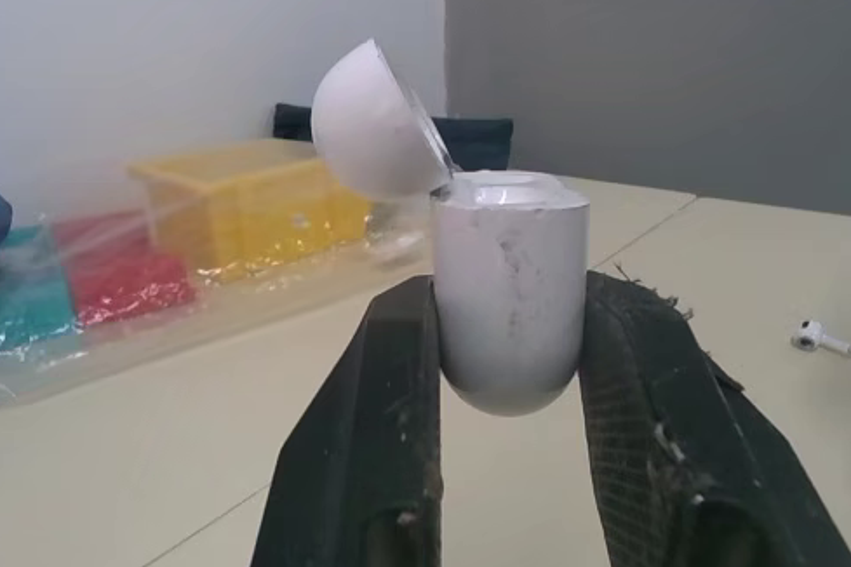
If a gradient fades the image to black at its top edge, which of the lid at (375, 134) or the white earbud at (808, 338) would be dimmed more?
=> The lid.
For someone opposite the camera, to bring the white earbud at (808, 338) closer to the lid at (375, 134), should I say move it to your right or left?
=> Right.
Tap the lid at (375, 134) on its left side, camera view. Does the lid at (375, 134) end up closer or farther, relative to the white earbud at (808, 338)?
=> Closer.
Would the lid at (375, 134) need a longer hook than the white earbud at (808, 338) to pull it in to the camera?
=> No.
